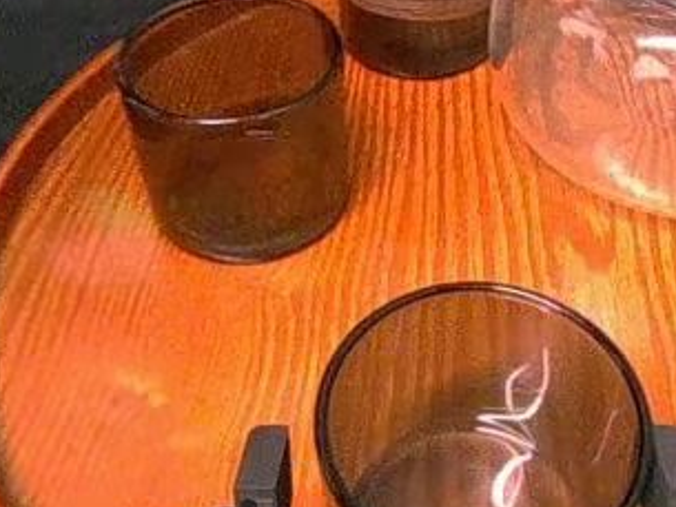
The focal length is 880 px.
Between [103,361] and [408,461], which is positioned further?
[103,361]

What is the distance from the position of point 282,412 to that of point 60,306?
0.256 feet

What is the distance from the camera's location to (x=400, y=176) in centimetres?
30.4

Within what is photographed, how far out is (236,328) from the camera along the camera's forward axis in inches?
10.37

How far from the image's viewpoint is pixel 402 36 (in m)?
0.325

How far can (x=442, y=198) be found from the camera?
29.6cm

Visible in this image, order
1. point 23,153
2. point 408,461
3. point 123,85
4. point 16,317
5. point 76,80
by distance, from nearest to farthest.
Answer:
1. point 408,461
2. point 123,85
3. point 16,317
4. point 23,153
5. point 76,80

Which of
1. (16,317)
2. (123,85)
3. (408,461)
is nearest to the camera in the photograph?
(408,461)

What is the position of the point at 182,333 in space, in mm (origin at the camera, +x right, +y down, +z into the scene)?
(-44, 23, 263)

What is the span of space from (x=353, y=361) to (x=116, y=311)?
0.108 m

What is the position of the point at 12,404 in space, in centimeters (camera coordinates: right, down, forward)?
(-8.7, 4.0, 24.9)

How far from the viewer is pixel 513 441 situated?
8.59 inches

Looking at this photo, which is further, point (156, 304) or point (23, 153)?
point (23, 153)

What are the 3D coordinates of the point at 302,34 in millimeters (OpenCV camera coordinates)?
(-11, -71, 280)

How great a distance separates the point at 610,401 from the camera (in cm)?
18.0

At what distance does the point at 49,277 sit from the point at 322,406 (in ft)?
0.440

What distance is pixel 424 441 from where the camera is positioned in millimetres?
223

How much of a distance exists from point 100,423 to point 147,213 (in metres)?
0.080

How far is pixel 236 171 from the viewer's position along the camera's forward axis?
0.832 ft

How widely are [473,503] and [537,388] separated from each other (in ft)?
0.110

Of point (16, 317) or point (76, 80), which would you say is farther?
point (76, 80)

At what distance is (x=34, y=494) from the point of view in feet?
0.756
